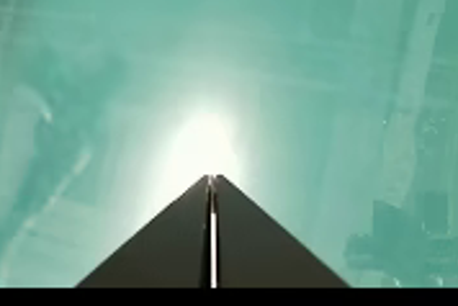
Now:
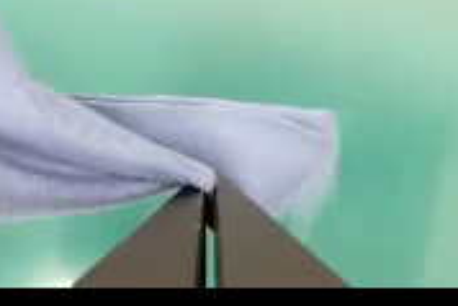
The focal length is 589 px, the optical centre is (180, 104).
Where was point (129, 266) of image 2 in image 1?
on the gripper
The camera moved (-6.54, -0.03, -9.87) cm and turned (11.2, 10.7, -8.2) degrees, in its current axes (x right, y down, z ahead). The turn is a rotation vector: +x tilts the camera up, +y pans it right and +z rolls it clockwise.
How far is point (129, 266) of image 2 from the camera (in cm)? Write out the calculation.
Same point in image 1: it moves with the camera, so can't triangulate
Depth by eye ≈ 11.1 cm
